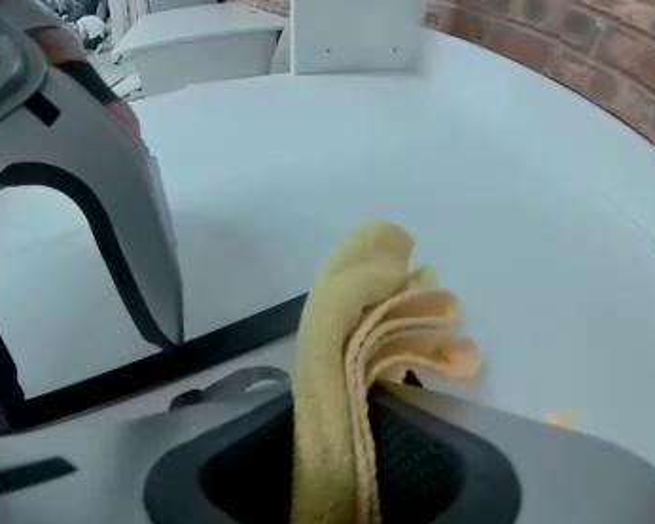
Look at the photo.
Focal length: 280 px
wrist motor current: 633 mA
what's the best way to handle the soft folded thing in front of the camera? pinch it gently by a thick fold so it doesn't slip or get pulled out of shape.
depth from camera for the yellow cloth at (x=354, y=309) 107 mm
How far would I have to move to get from pixel (x=286, y=42) to the yellow cloth at (x=354, y=309) in a straight line? 896 mm
I'm trying to figure out if pixel (x=300, y=61) or pixel (x=180, y=46) is closer to the camera. Which? Pixel (x=300, y=61)
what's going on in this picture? a folded yellow cloth sticks up at the gripper over a white surface, with another grey gripper-like part on the left and a brick wall in the top right corner.
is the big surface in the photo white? yes, it's white
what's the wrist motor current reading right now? 633 mA
